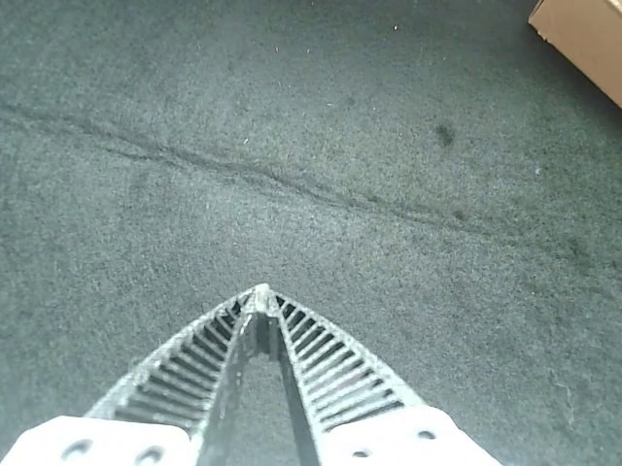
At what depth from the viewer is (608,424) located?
0.178 metres

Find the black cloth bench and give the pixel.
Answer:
(291, 116)

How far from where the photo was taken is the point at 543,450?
6.66 inches

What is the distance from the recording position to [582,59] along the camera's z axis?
9.15 inches

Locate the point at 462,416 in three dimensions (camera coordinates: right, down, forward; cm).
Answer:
(6.0, 7.1, 16.7)

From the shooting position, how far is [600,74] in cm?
22.9

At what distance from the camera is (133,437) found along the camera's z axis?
7.4 cm

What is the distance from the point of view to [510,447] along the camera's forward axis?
167mm

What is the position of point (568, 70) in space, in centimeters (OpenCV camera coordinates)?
(14.4, -8.6, 24.1)

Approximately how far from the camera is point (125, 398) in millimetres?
84

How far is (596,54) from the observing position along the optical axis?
226mm
